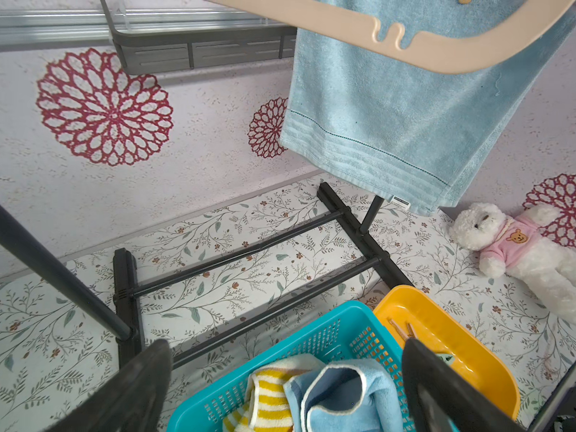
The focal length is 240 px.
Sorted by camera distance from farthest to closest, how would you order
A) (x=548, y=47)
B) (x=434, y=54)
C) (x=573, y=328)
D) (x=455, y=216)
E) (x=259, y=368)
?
(x=455, y=216) > (x=573, y=328) > (x=259, y=368) > (x=548, y=47) > (x=434, y=54)

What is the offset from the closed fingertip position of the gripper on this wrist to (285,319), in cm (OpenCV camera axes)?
(-0.7, 15.5, 41.4)

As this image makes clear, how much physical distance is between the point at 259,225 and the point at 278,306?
0.225m

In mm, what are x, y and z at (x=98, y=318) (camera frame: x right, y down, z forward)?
(-281, 142, 361)

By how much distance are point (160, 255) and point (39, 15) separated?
0.429 meters

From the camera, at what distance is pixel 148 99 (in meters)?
0.488

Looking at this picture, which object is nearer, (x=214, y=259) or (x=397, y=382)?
(x=397, y=382)

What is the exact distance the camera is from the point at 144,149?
552mm

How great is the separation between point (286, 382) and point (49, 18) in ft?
1.978

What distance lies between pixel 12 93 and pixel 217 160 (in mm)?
369

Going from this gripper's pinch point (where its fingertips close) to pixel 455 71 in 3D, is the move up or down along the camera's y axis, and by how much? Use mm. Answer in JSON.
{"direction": "up", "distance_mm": 119}

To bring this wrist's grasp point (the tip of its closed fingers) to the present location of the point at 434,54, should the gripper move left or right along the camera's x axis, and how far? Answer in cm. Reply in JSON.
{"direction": "right", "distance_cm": 7.6}

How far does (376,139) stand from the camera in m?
0.398

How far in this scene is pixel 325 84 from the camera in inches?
15.07

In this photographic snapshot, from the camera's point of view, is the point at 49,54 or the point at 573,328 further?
the point at 573,328

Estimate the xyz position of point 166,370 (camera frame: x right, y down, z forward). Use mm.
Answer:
(-40, 47, 79)

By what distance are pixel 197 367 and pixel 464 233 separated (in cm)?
75.9

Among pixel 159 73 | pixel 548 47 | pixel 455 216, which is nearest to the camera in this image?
pixel 548 47

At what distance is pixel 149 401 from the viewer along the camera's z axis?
71mm

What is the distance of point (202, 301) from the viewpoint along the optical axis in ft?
1.703

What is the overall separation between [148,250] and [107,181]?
6.95 inches

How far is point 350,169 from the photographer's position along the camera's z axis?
44.0 centimetres

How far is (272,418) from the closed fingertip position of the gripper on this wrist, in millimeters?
291

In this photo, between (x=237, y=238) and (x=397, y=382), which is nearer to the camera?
(x=397, y=382)

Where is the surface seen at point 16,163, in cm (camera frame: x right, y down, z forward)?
(-53.0, -9.7, 47.3)

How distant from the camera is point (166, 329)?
479 millimetres

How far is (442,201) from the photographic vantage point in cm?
39.0
